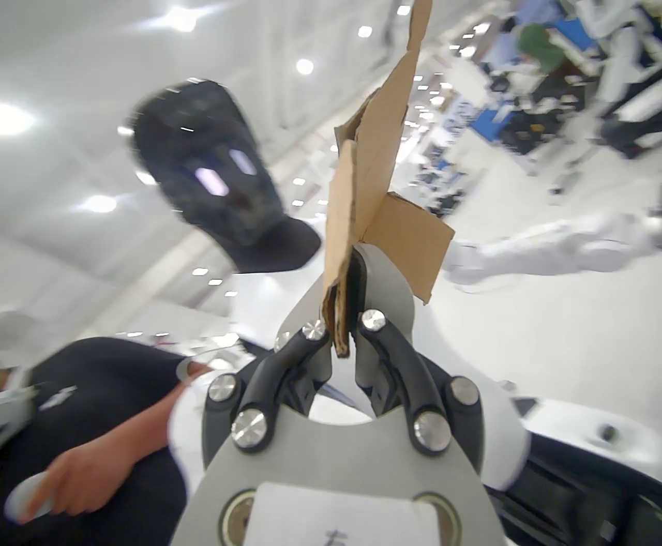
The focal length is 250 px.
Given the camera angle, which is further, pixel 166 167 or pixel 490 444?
pixel 490 444

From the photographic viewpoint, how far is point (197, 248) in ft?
12.96

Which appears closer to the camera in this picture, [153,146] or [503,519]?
[153,146]

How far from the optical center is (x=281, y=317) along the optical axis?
1.095ft

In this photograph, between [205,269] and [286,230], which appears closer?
[286,230]

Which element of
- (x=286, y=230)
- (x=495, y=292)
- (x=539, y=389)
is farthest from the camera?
(x=495, y=292)

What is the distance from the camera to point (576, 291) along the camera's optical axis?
5.132ft

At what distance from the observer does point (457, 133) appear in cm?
485.1

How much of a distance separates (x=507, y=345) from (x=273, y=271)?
6.290 ft

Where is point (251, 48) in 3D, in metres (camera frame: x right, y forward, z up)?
(-1.448, 3.607, 3.318)

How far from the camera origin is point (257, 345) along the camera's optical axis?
341mm

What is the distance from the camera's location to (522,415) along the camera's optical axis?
0.86 meters

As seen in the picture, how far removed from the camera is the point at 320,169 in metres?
5.67

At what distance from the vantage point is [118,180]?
124.14 inches

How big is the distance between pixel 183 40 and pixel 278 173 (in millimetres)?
2915

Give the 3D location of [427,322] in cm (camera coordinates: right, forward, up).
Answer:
(15.0, 44.0, -10.5)

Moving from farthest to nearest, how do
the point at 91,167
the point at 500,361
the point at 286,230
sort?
the point at 91,167 > the point at 500,361 > the point at 286,230

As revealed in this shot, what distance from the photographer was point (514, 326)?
1.78 m

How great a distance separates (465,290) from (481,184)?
2.67 m

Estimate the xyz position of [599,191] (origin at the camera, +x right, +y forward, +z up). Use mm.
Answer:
(2184, 2055, 618)

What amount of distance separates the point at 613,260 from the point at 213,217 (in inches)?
25.38

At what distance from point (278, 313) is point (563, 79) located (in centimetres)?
470.9

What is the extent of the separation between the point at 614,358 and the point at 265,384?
171.8 centimetres
